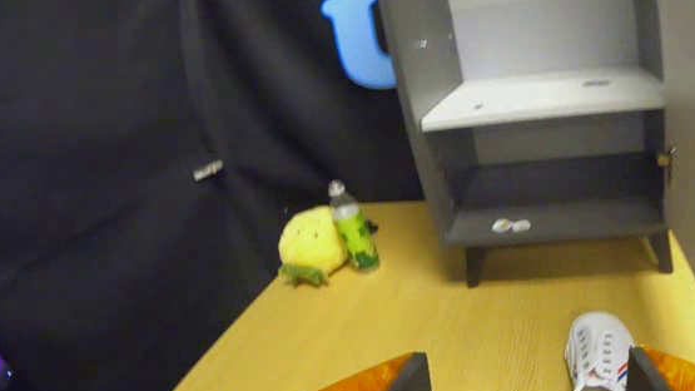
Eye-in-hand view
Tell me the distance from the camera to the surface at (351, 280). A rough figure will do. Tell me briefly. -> The camera depth at the surface at (351, 280) is 32 in.
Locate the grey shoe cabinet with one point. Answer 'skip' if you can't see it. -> (525, 31)
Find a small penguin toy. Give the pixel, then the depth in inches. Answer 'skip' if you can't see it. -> skip
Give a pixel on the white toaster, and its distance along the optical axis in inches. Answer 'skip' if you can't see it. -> skip
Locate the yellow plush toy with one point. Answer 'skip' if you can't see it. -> (309, 245)
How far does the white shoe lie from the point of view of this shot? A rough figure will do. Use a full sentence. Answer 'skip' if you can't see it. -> In this image, the depth of the white shoe is roughly 13 in.
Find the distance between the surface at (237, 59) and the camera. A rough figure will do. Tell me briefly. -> The surface at (237, 59) is at a depth of 41 in.
